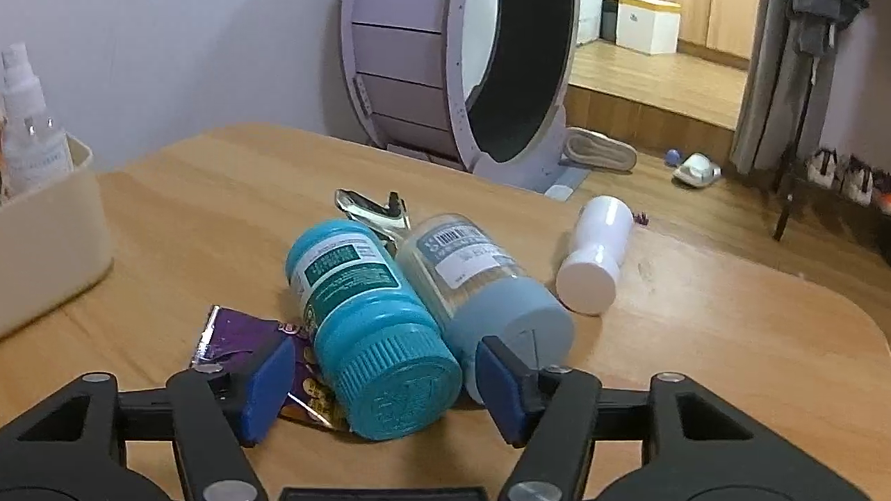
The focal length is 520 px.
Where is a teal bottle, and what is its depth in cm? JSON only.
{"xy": [387, 363], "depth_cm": 16.5}
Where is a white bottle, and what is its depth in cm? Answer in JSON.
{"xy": [35, 147], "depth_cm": 21.8}
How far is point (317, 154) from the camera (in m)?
0.421
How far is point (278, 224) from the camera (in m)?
0.324
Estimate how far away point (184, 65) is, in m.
0.933
